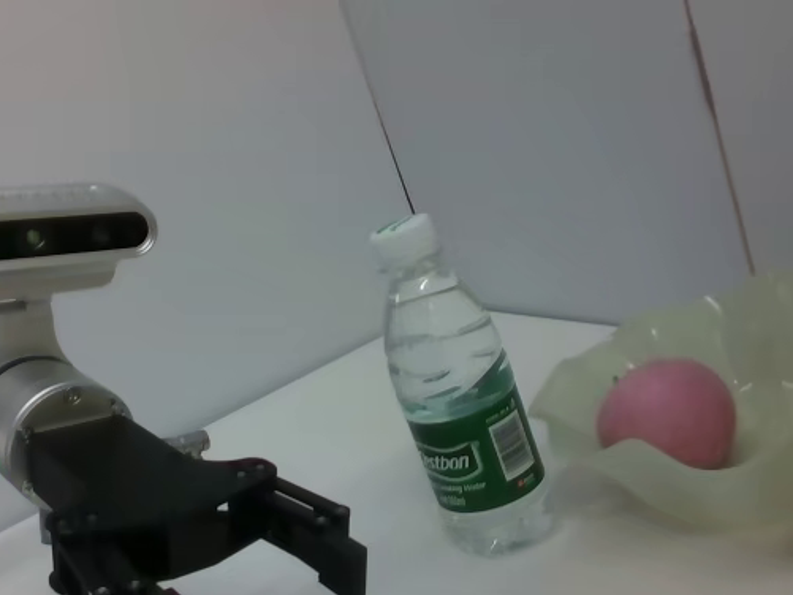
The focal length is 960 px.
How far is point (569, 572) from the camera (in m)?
0.473
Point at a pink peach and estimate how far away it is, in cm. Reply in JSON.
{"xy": [668, 412], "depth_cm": 47.9}
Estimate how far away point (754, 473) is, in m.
0.405
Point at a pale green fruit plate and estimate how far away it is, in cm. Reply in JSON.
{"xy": [744, 491], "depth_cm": 41.4}
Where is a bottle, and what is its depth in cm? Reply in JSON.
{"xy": [464, 421], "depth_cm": 47.7}
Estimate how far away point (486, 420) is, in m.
0.477
